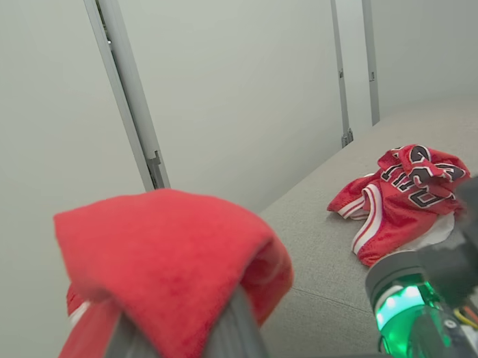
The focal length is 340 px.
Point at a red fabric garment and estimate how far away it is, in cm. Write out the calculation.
Location: (401, 197)
Opposite edges: (378, 164), (425, 232)
Size in pixels = √((425 − 378)² + (232 − 164)²) = 83 px
Physical size ≈ 11.2 cm
Distance from the camera = focal length × physical size ÷ size in pixels = 340 × 11.2 ÷ 83 = 45.9 cm
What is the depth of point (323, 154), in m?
1.39
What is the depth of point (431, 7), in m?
1.05
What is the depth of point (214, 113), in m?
0.91
